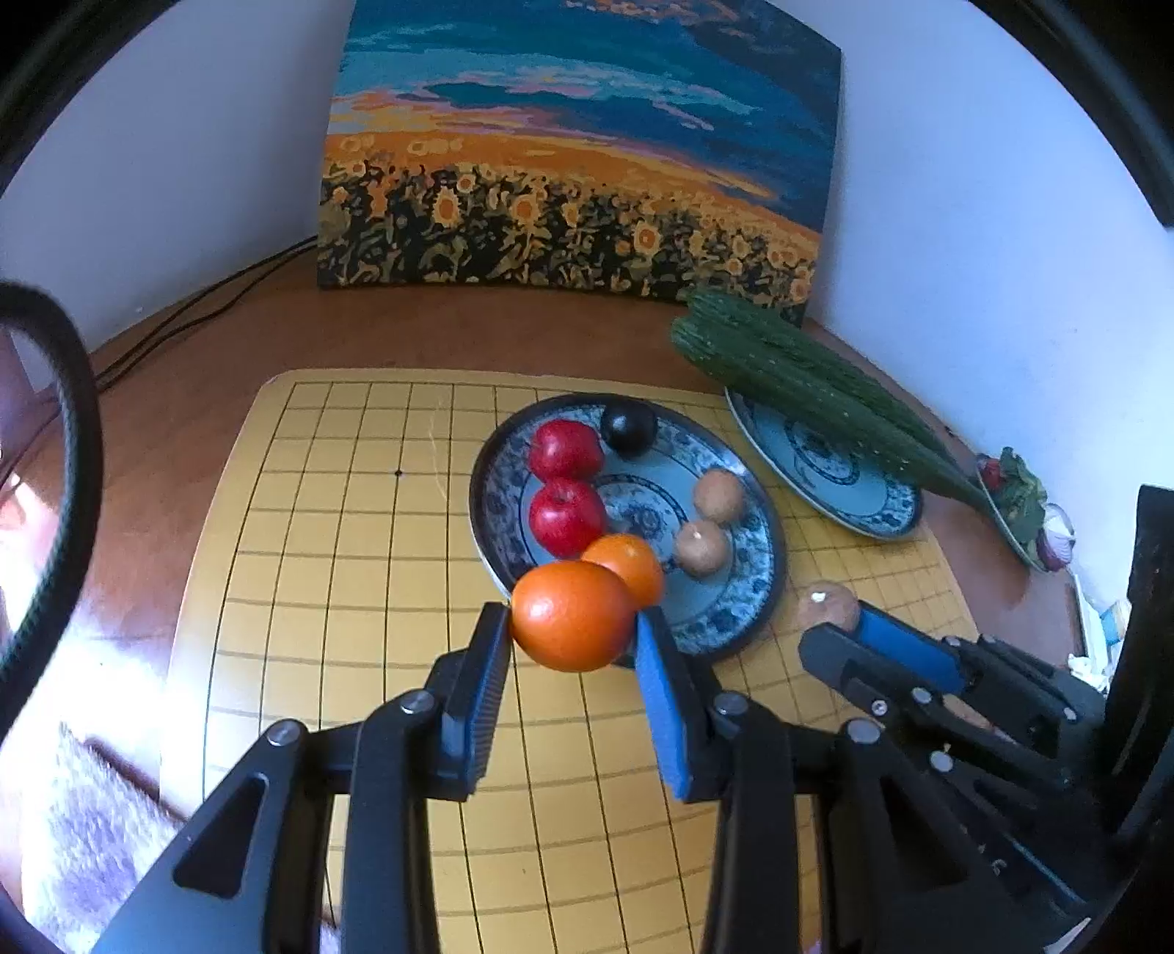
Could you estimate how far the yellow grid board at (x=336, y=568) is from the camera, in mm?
About 159 mm.
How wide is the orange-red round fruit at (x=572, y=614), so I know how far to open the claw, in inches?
1.2 in, roughly.
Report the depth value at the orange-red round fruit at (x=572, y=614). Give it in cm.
Depth: 10.8 cm.
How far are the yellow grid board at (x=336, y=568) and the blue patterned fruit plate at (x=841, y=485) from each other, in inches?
Roughly 11.6 in.
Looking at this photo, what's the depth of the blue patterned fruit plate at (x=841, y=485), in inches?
Roughly 10.2 in from the viewpoint.
